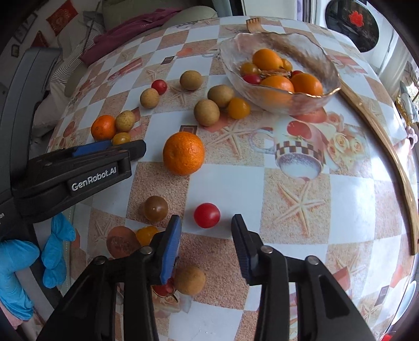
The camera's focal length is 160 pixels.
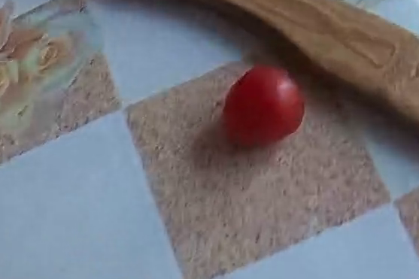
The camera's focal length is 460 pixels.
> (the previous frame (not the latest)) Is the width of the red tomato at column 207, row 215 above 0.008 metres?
yep
